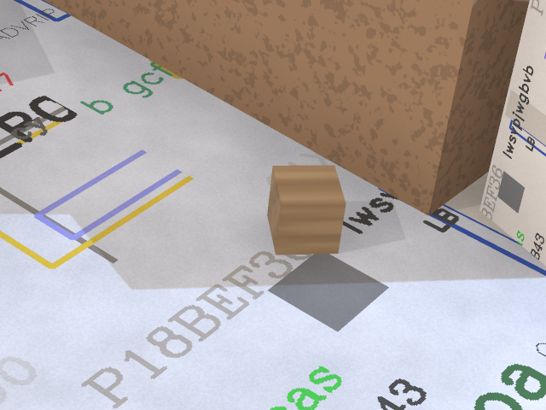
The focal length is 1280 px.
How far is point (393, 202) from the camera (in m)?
0.42
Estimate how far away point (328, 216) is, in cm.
39.1
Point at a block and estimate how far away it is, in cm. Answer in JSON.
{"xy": [305, 209], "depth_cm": 38.8}
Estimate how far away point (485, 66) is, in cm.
40.0
